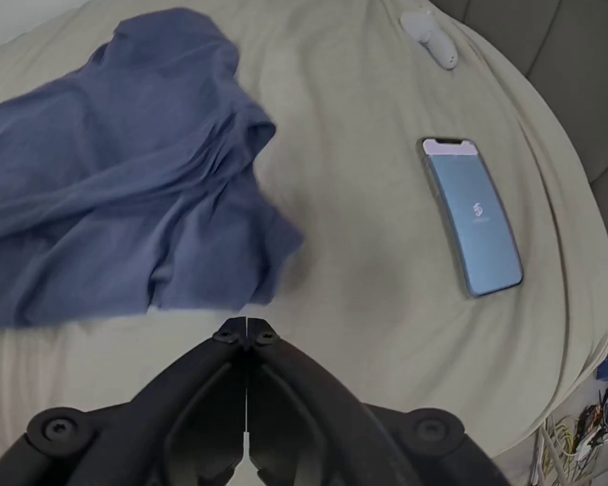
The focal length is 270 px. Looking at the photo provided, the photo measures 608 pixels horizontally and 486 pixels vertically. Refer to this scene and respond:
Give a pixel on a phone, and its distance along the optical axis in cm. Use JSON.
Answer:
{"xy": [472, 216], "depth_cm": 19.8}

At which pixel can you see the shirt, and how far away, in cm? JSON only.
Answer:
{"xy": [86, 187], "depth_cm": 15.7}

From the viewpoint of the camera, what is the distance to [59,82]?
8.40 inches

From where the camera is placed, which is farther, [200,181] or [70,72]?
[70,72]

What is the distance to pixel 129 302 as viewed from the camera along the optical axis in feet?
0.474

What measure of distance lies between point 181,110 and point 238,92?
2.21 inches

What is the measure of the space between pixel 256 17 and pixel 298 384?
420 millimetres

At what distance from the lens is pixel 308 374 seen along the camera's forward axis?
0.075 m

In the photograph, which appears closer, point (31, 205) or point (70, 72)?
point (31, 205)

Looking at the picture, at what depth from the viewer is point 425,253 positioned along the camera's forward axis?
18.6cm

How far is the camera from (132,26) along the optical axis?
19.9cm

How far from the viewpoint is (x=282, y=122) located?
0.695 feet

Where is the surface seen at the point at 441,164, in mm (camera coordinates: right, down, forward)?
(124, -64, 214)

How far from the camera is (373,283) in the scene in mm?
173

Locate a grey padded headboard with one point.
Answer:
(576, 63)

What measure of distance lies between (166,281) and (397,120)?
0.237m

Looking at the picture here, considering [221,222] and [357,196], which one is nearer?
[221,222]

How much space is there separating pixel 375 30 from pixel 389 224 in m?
0.297

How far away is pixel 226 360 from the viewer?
0.081 m

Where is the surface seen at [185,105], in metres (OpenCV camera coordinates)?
(-0.106, -0.128, 0.209)
